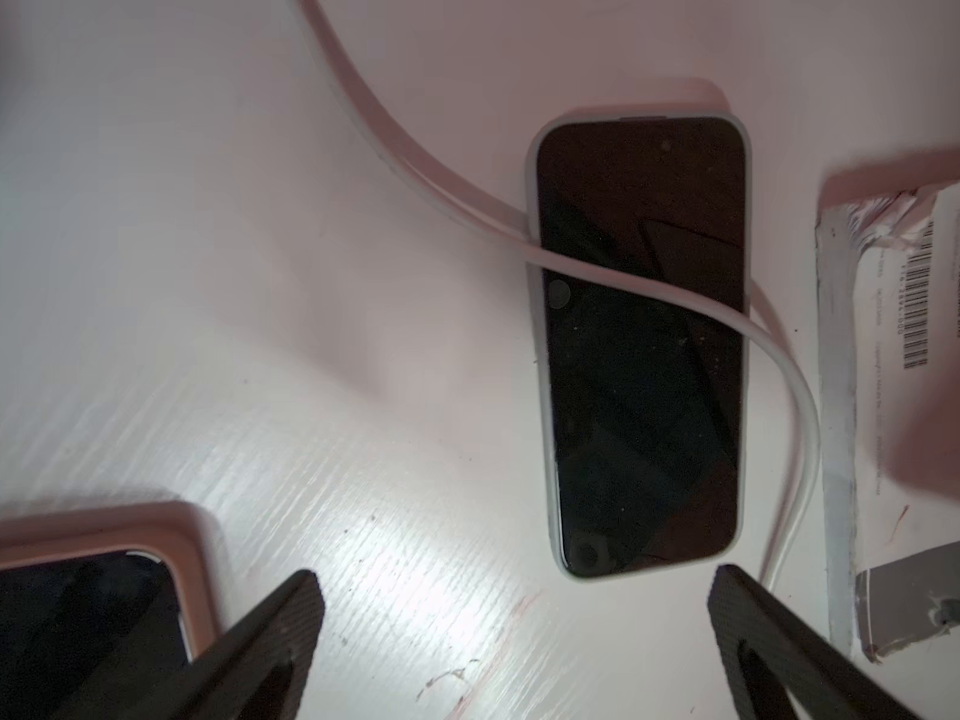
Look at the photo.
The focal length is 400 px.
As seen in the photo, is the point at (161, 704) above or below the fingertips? below
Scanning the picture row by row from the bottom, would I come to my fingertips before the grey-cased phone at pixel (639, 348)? yes
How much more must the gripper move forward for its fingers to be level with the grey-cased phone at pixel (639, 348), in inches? about 2.5 in
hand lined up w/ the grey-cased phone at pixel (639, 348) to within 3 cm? no
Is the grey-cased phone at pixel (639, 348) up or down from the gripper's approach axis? up
